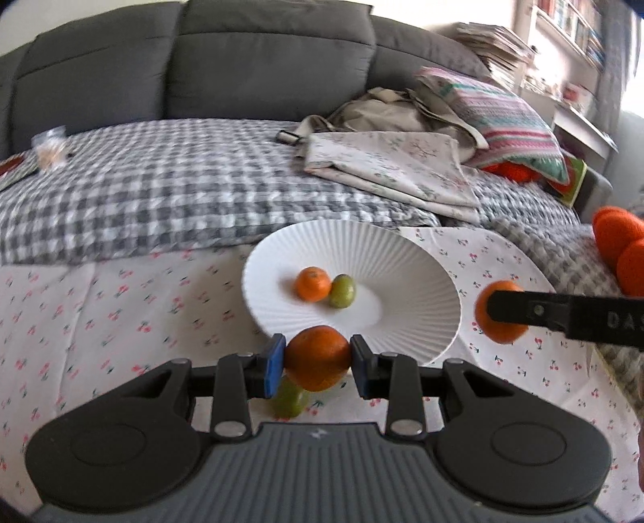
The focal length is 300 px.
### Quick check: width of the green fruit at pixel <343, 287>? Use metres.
0.025

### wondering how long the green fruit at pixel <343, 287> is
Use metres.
0.035

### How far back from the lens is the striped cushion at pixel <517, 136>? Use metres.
0.524

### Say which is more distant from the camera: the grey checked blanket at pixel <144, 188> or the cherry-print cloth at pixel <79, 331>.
grey checked blanket

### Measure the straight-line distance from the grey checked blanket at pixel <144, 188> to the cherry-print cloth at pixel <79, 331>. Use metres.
0.200

